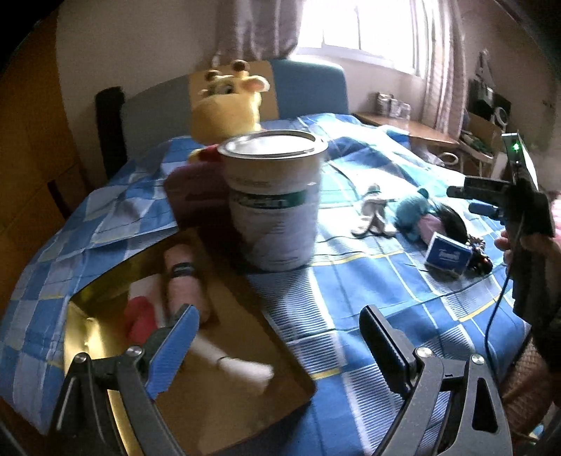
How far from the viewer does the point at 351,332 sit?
8.75 inches

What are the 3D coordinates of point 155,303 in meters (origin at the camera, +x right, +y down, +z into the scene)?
(-0.157, 0.075, 0.235)

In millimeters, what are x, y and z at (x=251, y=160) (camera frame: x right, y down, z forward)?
(-27, -82, 197)

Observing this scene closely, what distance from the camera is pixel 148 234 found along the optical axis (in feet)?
1.248

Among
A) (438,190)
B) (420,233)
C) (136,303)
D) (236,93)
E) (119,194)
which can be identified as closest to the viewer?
(136,303)

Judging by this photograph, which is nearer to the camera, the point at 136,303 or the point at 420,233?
the point at 136,303

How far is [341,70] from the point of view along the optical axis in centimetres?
79.3

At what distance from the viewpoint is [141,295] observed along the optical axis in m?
0.244

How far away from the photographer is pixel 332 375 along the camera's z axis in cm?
18.7

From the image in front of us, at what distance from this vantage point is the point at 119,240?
0.376 metres

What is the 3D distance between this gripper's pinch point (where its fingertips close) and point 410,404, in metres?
0.098

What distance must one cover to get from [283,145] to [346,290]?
198 millimetres

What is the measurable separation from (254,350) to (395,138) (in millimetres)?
1042

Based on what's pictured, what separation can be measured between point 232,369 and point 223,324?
83 mm

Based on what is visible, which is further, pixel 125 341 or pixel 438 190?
pixel 438 190

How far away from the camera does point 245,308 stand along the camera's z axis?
0.833ft

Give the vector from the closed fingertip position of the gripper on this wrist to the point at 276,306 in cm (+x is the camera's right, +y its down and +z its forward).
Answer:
(-0.2, 4.0, 12.4)

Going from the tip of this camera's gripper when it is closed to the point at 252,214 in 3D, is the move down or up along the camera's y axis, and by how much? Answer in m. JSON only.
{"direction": "up", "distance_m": 0.069}

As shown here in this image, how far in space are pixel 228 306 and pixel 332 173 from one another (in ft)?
1.433

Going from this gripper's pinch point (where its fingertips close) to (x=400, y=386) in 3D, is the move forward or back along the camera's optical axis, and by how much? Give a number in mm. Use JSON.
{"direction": "back", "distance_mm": 72}

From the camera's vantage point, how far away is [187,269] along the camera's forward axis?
25.5 centimetres

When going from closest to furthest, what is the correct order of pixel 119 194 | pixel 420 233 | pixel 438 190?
1. pixel 420 233
2. pixel 438 190
3. pixel 119 194

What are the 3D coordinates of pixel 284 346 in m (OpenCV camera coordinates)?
(0.005, 0.087, 0.170)

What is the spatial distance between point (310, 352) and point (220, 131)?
28.8 cm

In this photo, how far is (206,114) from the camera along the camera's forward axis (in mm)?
236

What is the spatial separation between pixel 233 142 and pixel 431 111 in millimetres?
1700

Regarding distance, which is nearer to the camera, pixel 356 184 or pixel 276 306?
pixel 276 306
